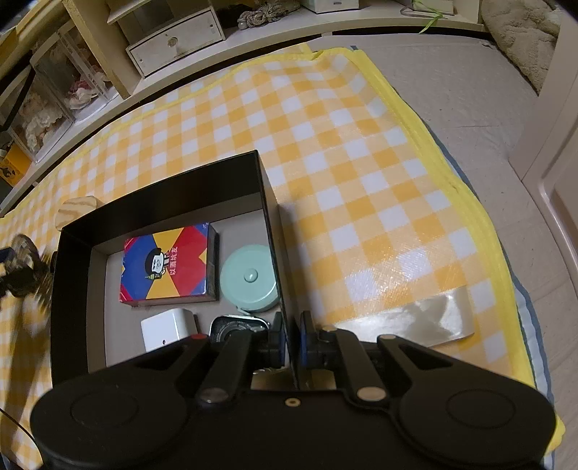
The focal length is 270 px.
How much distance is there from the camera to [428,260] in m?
0.168

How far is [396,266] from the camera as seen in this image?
0.175 m

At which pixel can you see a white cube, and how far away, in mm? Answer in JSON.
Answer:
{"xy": [168, 327], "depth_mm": 173}

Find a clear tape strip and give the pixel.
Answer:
(419, 318)

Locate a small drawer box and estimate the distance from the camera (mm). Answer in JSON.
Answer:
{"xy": [177, 40], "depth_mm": 333}

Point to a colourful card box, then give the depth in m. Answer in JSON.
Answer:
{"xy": [168, 264], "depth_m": 0.199}

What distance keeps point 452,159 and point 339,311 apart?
0.184 meters

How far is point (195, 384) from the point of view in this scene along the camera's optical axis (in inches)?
2.63

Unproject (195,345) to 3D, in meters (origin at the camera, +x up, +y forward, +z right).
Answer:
(-0.030, 0.079, -0.032)

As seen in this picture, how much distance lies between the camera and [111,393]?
47mm

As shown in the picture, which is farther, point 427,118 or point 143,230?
point 427,118

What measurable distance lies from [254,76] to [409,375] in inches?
12.93

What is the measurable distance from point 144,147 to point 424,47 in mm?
449

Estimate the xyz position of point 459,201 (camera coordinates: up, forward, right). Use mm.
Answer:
(37, 174, 123)

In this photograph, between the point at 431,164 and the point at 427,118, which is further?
the point at 427,118

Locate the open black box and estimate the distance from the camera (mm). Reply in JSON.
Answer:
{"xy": [163, 203], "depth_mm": 190}

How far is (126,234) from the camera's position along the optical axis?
21.3cm

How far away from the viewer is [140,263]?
0.203 metres

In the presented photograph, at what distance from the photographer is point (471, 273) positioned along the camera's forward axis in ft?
0.507

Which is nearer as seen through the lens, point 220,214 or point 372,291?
point 372,291

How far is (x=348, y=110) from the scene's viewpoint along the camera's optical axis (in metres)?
0.236

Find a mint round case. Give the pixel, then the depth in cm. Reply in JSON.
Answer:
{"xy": [251, 278], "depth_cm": 19.1}

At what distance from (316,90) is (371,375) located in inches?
10.89
